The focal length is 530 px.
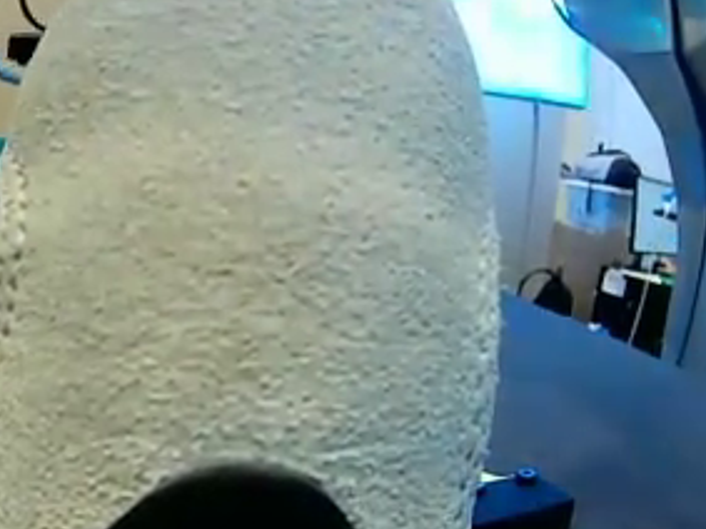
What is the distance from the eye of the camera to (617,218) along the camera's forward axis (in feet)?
8.691

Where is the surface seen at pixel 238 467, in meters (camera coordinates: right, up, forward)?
(-0.009, -0.018, 0.044)

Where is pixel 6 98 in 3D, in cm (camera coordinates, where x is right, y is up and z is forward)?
(-147.7, 74.8, 186.0)

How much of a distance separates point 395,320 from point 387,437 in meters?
0.011

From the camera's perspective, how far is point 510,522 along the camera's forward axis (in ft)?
0.248

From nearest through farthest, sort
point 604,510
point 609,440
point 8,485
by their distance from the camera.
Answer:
point 8,485, point 604,510, point 609,440

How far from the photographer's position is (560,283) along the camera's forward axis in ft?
8.769

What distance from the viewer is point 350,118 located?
5.2cm

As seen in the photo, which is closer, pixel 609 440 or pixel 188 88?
pixel 188 88

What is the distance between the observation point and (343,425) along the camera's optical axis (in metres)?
0.048

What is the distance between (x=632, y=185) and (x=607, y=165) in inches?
7.44

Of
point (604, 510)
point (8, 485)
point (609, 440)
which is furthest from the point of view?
point (609, 440)

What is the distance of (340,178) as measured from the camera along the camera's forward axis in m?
0.050

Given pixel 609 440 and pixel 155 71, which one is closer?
pixel 155 71

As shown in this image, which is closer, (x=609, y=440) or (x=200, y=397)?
(x=200, y=397)

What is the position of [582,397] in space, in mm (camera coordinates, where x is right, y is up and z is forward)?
(128, -69, 261)

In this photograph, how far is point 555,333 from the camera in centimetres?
37.9

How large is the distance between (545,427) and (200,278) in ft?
0.714

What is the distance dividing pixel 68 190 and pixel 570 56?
82.94 inches

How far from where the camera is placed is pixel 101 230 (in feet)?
0.145

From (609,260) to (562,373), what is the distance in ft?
8.838

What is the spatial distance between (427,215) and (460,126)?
12mm

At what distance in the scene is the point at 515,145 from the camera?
2324 mm
